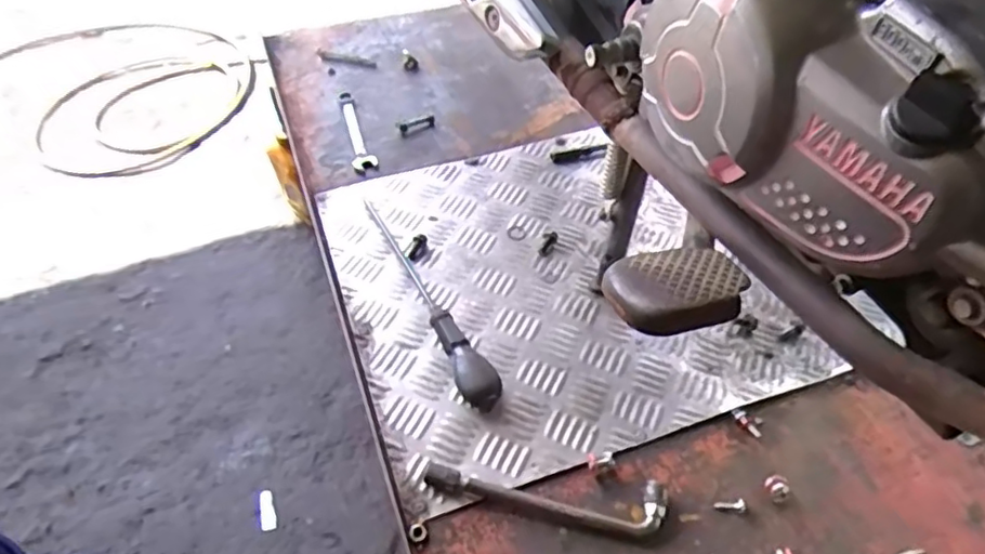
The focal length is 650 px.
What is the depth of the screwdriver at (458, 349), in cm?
62.6
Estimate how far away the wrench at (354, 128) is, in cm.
81.7
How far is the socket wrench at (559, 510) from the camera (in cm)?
49.8
